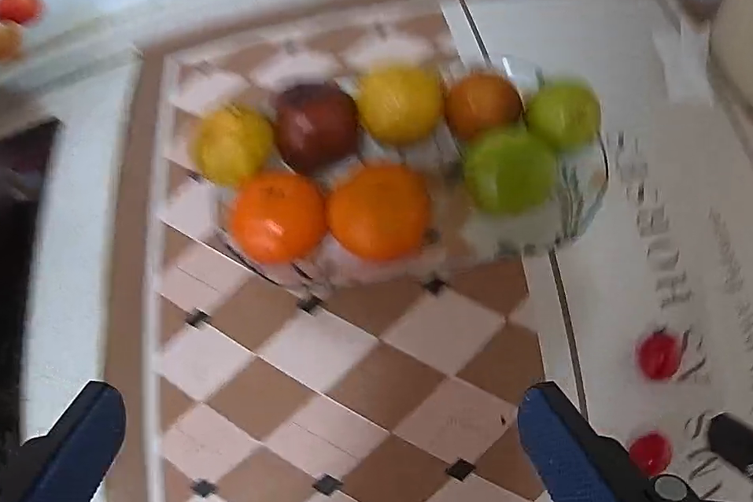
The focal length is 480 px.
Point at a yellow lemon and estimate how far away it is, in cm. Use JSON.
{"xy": [400, 98], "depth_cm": 29.8}
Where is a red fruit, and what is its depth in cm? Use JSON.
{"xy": [658, 354], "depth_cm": 23.9}
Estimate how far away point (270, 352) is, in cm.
31.5
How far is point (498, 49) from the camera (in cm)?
37.1
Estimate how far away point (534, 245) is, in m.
0.279
